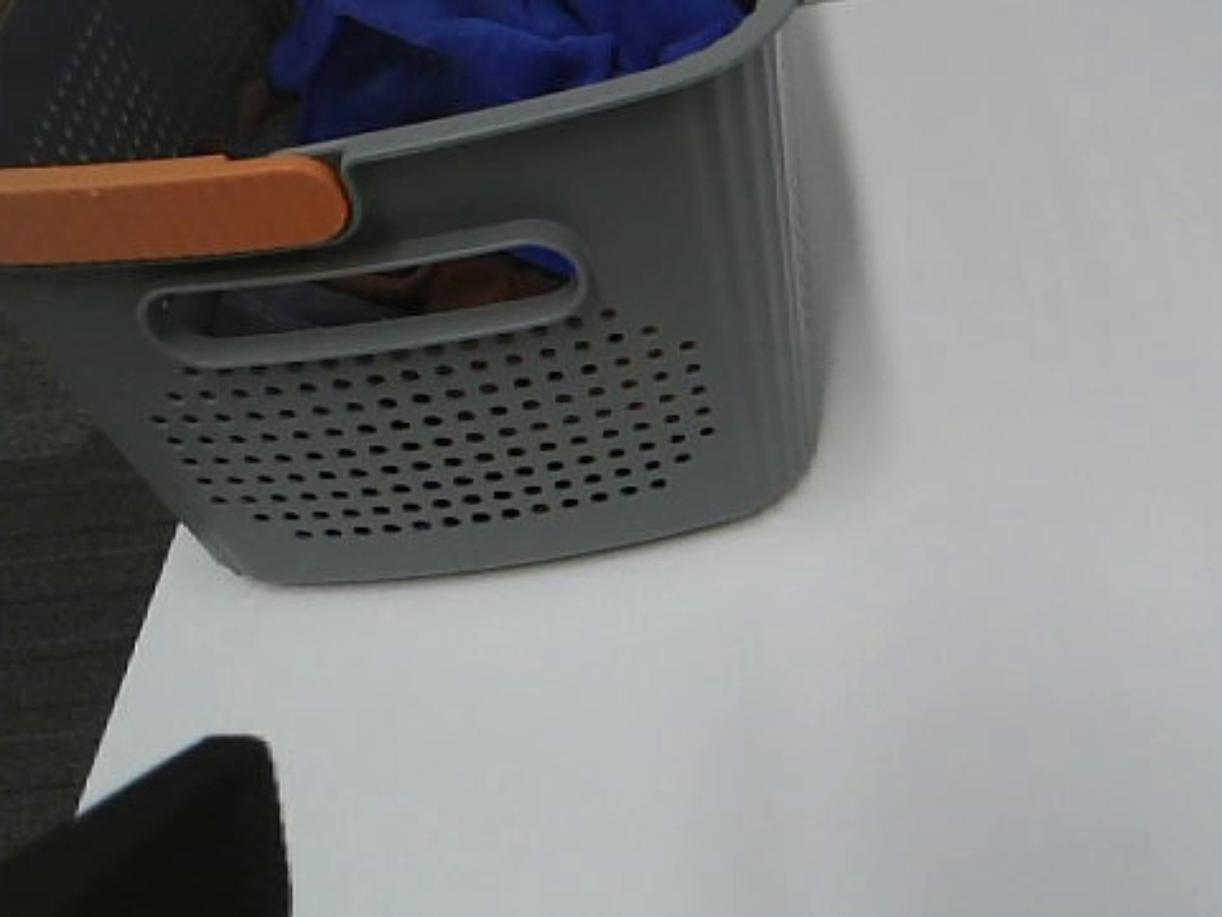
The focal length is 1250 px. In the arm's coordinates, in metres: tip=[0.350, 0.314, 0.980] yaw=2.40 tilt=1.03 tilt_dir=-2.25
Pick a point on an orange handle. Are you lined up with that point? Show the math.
Orange handle: pixel (161, 202)
Where the gripper would land, going straight down: below the image
Error right in the image ≈ -0.155 m
Error up in the image ≈ 0.194 m
Image right, in the arm's axes = (cos(yaw), sin(yaw)) = (cos(2.40), sin(2.40)) = (-0.737, 0.675)
Image up, in the arm's axes = (-sin(yaw), cos(yaw)) = (-0.675, -0.737)
Move = error right * image right + error up * image up = -0.155 * (-0.737, 0.675) + 0.194 * (-0.675, -0.737) = (-0.017, -0.248) m
New position = tip + move = (0.350, 0.314) + (-0.017, -0.248) = (0.333, 0.066) m
Length of the move = sqrt((-0.017)^2 + (-0.248)^2) = 0.249 m
Lined up (within 0.02 m)? 0.249 >= 0.02, so no
